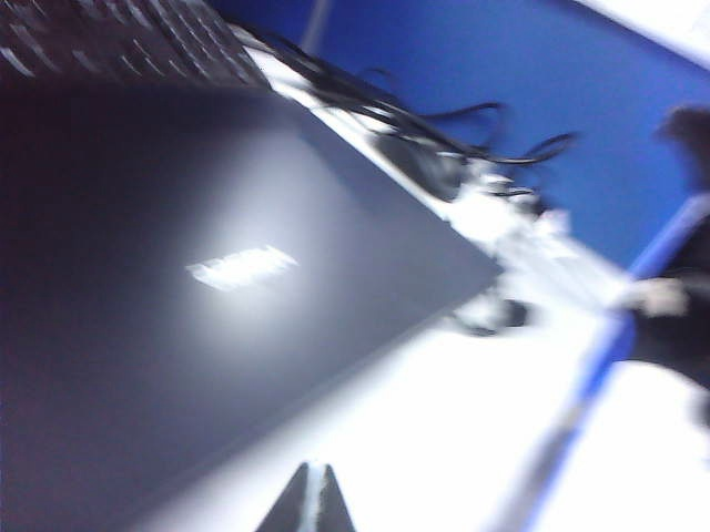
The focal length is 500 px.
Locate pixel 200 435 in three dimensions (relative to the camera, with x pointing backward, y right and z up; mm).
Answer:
(-163, -53, -54)

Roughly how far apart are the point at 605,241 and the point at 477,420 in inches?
16.14

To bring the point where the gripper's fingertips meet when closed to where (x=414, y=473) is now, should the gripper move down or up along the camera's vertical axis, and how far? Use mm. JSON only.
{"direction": "down", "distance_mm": 75}

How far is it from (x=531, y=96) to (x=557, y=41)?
6.8 cm

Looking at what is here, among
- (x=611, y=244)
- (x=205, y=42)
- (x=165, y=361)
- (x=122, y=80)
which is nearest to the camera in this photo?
(x=165, y=361)

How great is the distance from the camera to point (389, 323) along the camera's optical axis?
248 millimetres

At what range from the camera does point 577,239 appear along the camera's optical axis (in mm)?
658

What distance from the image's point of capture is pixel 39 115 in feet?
0.848

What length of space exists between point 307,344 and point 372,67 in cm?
65.9

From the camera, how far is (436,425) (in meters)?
0.311

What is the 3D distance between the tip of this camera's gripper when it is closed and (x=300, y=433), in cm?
18.4

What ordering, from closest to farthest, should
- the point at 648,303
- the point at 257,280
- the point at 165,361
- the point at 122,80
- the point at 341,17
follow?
1. the point at 165,361
2. the point at 257,280
3. the point at 122,80
4. the point at 648,303
5. the point at 341,17

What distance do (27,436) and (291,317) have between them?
10.5cm

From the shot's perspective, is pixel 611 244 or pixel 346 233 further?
pixel 611 244

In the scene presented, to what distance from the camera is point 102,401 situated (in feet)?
0.521

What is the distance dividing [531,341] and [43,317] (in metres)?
0.358

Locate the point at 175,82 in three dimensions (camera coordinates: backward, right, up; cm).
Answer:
(-37.4, -13.9, 13.7)

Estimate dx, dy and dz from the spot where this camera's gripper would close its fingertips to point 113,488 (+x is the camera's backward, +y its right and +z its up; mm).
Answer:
(-47, -61, -24)

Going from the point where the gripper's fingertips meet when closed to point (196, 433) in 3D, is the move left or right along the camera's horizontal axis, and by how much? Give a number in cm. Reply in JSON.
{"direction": "left", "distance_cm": 4.5}

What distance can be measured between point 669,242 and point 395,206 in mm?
420

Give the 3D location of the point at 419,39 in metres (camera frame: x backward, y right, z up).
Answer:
(-0.717, 0.079, 0.324)

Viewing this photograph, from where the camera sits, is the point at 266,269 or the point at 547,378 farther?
the point at 547,378

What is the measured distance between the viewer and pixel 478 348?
0.389 metres

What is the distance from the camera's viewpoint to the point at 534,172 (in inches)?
26.31

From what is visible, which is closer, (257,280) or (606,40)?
(257,280)

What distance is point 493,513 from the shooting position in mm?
274

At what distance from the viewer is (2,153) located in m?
0.226
